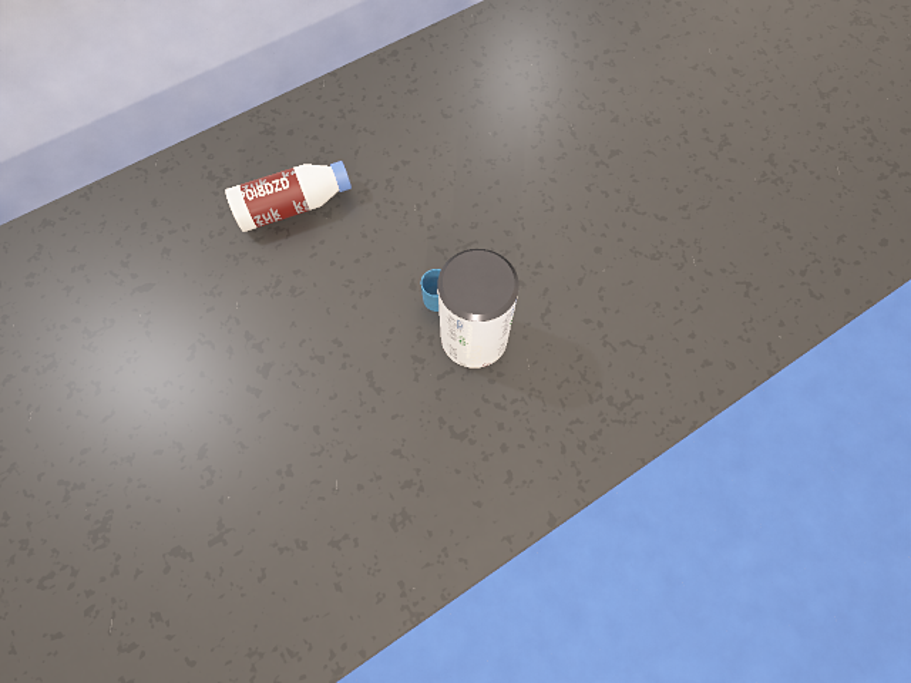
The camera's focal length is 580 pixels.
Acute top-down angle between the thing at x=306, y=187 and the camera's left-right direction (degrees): 22 degrees
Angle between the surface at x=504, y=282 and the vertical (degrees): 90 degrees
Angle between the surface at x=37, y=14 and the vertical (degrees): 0 degrees
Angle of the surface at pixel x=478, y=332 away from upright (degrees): 0 degrees
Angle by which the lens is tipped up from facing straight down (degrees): 22 degrees
